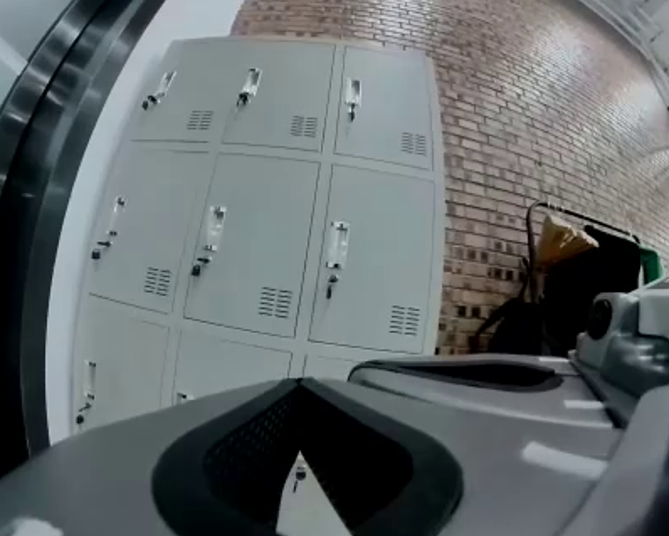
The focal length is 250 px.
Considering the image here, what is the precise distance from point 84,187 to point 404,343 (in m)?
0.881

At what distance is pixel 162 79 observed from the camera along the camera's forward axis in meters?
0.562

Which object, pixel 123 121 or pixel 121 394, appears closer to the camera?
pixel 121 394

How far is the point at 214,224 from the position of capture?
1.757ft

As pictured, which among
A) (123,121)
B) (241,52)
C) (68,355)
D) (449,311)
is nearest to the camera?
(68,355)

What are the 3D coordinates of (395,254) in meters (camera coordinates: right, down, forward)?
(0.140, -0.030, 0.578)

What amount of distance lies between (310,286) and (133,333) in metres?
0.441

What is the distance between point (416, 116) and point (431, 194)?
9.16 inches

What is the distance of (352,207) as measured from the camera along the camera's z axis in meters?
0.579

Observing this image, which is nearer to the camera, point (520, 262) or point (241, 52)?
point (241, 52)

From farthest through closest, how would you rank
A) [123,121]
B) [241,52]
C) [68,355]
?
[241,52] > [123,121] > [68,355]

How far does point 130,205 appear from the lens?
511 mm

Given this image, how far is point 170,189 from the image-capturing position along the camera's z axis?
53.1 cm

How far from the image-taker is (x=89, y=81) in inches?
14.21

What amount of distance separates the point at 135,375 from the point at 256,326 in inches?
13.17

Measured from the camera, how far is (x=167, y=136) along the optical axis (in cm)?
54.4

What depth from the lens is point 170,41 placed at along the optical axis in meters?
0.596

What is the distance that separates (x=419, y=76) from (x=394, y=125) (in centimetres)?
23.2

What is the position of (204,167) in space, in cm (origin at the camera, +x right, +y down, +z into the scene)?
(-31.7, -25.3, 54.8)

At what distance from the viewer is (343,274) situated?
0.558 m

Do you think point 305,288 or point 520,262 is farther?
point 520,262

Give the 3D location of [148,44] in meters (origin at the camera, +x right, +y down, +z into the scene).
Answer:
(-0.561, -0.728, 0.509)

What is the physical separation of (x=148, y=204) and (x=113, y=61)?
17.25 inches
